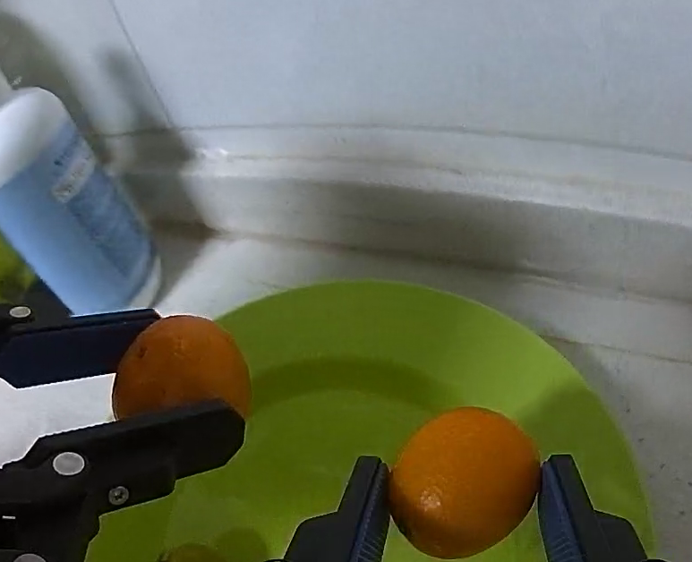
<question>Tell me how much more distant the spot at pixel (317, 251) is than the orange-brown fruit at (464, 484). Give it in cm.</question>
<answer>17.6 cm.</answer>
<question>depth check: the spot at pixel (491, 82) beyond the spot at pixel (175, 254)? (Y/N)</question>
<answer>N.</answer>
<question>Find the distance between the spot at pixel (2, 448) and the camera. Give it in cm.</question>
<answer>26.5 cm.</answer>
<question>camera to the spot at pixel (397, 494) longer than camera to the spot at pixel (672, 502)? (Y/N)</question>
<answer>N.</answer>
